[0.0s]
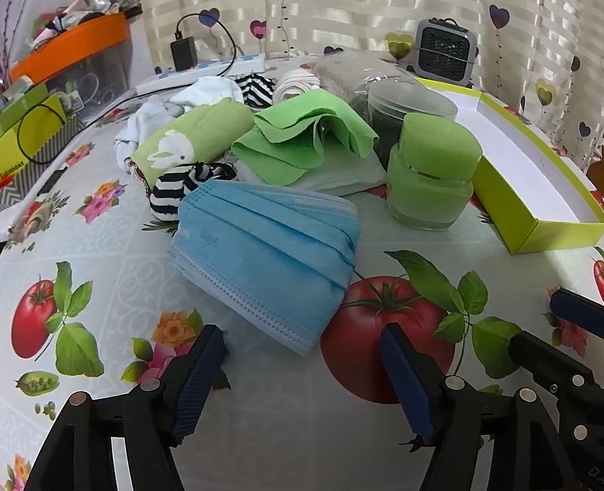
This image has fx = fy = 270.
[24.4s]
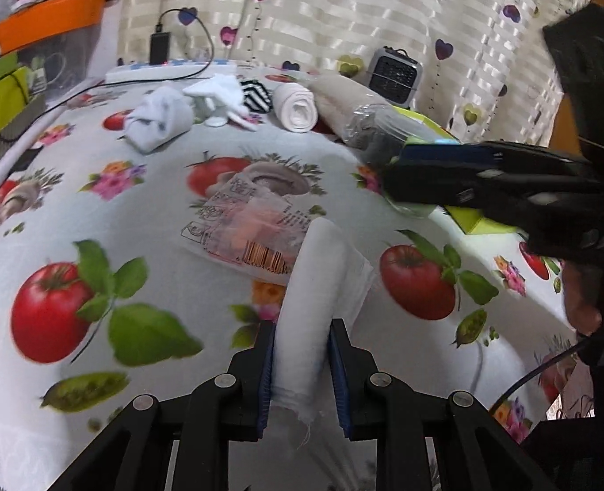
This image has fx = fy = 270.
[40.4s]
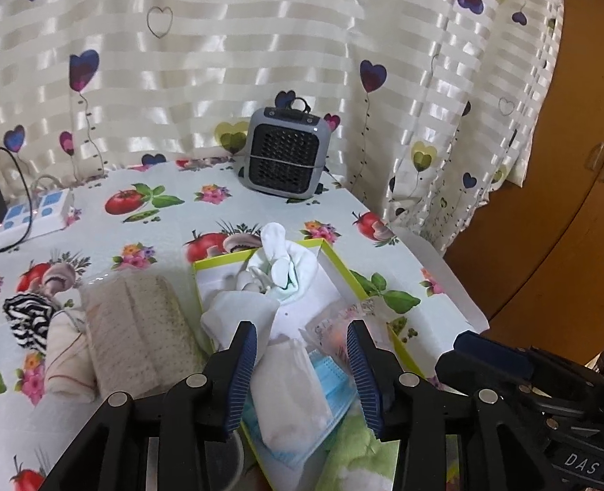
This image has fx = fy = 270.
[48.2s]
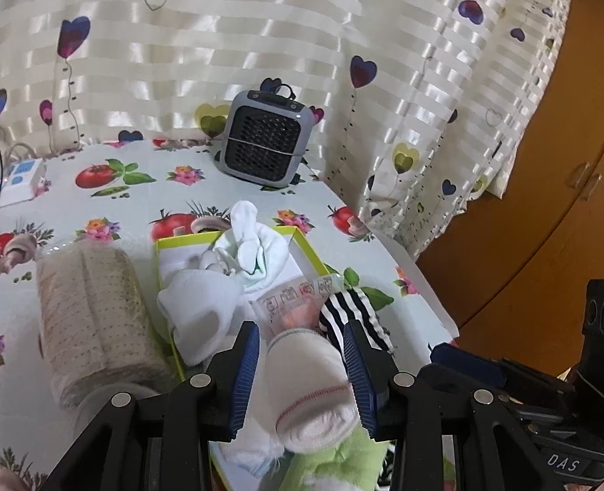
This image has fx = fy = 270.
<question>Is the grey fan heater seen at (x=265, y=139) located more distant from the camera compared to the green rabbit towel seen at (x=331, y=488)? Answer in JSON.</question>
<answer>{"value": true}</answer>
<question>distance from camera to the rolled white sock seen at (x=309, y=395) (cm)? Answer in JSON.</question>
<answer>{"value_cm": 11.6}</answer>
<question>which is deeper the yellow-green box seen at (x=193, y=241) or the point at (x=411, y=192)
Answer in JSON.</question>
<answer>{"value": "point at (x=411, y=192)"}</answer>
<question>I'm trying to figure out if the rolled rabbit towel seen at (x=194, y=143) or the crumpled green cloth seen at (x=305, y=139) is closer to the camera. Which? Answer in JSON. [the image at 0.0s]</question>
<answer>{"value": "crumpled green cloth"}</answer>
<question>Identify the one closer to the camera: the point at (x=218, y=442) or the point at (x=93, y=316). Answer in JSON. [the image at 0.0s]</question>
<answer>{"value": "point at (x=218, y=442)"}</answer>
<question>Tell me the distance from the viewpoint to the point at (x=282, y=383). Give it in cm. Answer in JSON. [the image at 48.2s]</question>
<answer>{"value_cm": 13.2}</answer>
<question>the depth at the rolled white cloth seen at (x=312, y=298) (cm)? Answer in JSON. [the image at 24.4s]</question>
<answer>{"value_cm": 11.7}</answer>
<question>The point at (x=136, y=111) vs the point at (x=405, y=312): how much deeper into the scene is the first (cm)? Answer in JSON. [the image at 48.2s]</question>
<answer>{"value_cm": 4.7}</answer>
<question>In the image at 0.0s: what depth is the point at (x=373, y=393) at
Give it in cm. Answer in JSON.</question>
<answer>{"value_cm": 10.3}</answer>
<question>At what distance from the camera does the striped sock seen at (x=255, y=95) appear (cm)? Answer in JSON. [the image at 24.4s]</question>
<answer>{"value_cm": 30.1}</answer>
